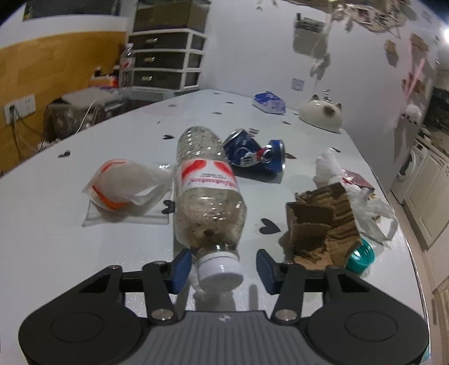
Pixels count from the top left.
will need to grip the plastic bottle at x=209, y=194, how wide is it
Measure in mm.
61 millimetres

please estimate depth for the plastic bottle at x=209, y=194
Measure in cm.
17.0 centimetres

